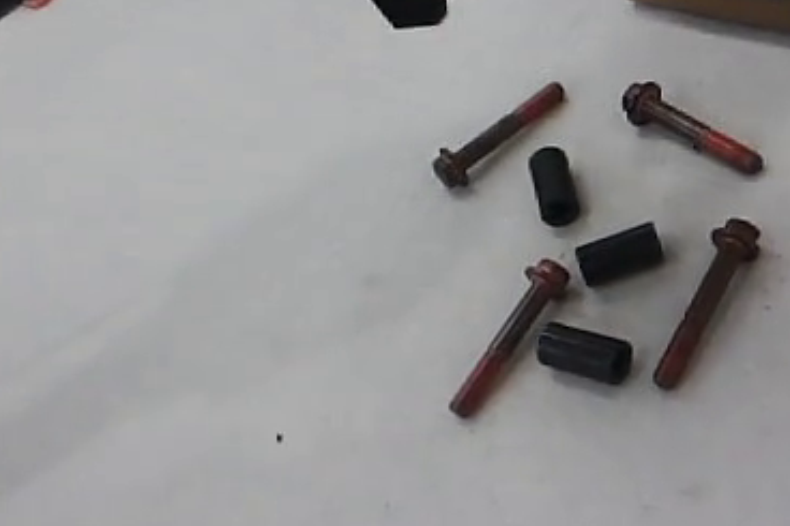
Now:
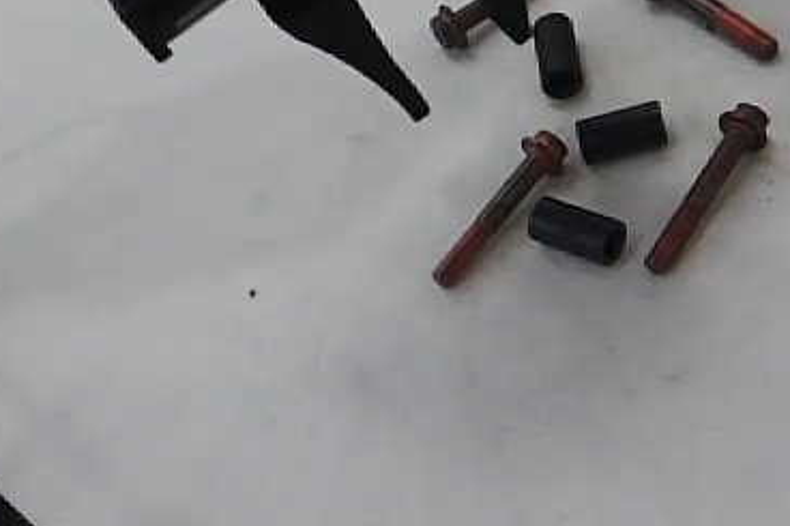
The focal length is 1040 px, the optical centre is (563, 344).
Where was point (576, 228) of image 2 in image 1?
[583, 351]
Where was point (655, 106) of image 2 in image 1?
[650, 227]
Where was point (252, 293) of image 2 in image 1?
[279, 436]
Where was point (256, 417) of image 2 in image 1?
out of view
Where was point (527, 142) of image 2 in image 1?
[530, 271]
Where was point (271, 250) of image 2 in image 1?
[294, 393]
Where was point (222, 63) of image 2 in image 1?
[240, 218]
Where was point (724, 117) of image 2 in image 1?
[716, 232]
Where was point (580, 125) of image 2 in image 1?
[580, 251]
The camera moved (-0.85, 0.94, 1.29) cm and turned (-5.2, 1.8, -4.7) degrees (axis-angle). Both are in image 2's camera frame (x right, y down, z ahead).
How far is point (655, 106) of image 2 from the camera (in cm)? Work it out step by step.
Match in image 1: (650, 227)
Lens distortion: small
With the camera's turn undone = (650, 227) rotated by (5.2, -1.8, 4.7) degrees = (631, 137)
Shift in y = 137 - 106 = 31 px
Pixels from centre = 137 - 344 = -207 px
Depth = (focal length * move down - pixels from centre * move ahead) / shift = (1040 * 0.94 - (-207) * 1.29) / 31 = (977.6 - (-267.03)) / 31 = 1244.63 / 31 = 40.1 cm
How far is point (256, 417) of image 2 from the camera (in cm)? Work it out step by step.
Match in image 1: out of view, so can't triangulate
Depth ≈ 40.4 cm
